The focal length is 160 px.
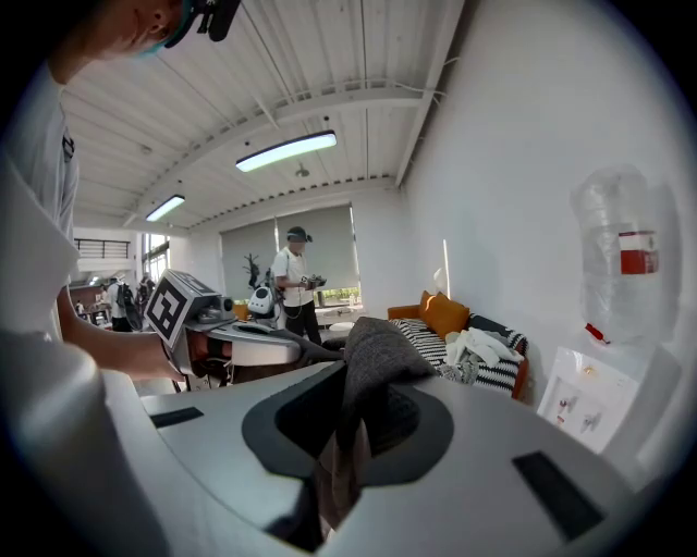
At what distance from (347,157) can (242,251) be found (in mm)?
3090

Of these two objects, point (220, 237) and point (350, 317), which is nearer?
point (350, 317)

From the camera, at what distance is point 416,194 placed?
7.524 ft

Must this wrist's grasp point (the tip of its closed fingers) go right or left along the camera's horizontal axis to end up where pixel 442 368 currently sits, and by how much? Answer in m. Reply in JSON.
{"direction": "right", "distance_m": 0.479}

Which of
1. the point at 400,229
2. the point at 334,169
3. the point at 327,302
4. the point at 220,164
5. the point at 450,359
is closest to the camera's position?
the point at 450,359

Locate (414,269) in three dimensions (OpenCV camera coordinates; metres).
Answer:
(1.161, -0.219, 2.918)

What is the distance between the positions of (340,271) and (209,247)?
11.219 feet

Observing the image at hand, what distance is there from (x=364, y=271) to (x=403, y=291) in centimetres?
82.2

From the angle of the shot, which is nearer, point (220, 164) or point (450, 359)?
point (450, 359)

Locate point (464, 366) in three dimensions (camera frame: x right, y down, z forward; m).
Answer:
(0.588, 0.444, 0.700)

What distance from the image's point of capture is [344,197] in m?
3.09

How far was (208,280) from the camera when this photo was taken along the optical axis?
11.088 feet

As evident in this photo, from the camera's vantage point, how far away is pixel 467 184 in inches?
42.47

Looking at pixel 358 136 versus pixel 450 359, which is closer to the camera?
pixel 450 359

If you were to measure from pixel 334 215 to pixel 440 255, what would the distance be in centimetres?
225.1

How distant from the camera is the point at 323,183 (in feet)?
9.50

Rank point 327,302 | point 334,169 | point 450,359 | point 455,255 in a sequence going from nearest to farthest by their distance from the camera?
point 450,359, point 455,255, point 334,169, point 327,302

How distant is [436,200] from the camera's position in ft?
5.65

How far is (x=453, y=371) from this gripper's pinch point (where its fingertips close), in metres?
0.87

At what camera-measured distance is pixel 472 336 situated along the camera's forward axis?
0.85 m

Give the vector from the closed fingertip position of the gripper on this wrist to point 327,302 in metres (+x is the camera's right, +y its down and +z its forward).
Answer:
(-0.495, 0.401, 3.234)

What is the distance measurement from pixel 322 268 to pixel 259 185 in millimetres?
1997

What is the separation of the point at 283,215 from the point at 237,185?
117.0 cm

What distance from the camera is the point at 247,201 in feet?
9.78

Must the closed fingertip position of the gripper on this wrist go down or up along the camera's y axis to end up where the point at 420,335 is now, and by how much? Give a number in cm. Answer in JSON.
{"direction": "down", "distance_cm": 50.9}

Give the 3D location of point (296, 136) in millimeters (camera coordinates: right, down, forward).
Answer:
(-677, -1790, 1583)

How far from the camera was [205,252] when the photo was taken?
3351mm
